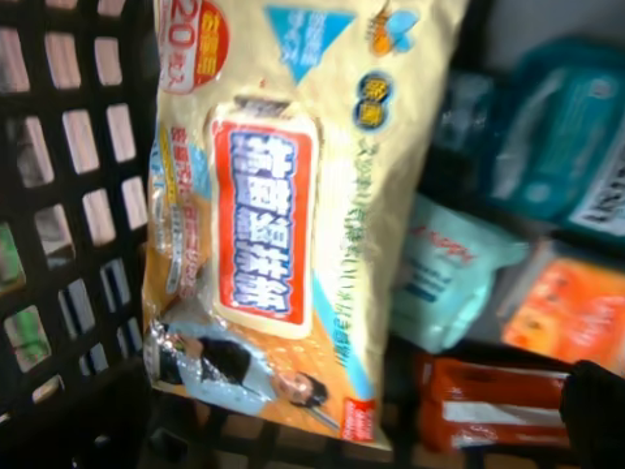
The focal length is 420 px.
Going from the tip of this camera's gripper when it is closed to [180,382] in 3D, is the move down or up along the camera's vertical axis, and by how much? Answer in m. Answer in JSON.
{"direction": "down", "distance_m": 0.041}

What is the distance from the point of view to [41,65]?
177 mm

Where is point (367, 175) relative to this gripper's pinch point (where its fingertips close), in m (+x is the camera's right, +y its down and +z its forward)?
(0.013, -0.056, 0.061)

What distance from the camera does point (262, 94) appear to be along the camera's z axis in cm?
16.5

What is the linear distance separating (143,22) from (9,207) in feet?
0.351

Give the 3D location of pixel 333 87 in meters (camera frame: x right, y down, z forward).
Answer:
(0.008, -0.054, 0.155)

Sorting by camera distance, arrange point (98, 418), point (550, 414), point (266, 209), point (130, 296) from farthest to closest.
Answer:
point (130, 296) > point (550, 414) > point (266, 209) > point (98, 418)

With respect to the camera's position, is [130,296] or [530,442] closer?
[530,442]

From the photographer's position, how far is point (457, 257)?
7.29 inches

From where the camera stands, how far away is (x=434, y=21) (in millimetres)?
139

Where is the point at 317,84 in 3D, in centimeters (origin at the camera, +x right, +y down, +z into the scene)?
(0.2, -5.6, 15.7)

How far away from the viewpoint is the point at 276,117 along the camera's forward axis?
163 mm

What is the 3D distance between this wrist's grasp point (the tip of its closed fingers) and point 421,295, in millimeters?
111

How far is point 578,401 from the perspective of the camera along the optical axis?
84 millimetres

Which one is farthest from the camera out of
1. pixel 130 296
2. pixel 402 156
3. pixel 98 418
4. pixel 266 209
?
pixel 130 296

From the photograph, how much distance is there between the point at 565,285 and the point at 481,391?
6.9 centimetres

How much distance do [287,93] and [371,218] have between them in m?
0.057

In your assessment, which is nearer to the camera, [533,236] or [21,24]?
[21,24]

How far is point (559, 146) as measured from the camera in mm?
160

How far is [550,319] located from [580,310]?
0.014 meters

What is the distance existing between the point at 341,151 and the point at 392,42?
0.137 feet

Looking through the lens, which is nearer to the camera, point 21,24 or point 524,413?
point 21,24

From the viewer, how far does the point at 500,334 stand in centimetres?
21.8

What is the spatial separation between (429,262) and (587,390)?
11.1 centimetres

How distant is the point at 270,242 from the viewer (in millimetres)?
179

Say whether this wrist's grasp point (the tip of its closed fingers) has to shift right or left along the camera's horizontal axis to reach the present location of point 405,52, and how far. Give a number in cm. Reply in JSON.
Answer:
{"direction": "right", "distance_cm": 2.4}

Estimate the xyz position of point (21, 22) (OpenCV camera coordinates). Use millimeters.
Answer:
(-109, -80, 169)
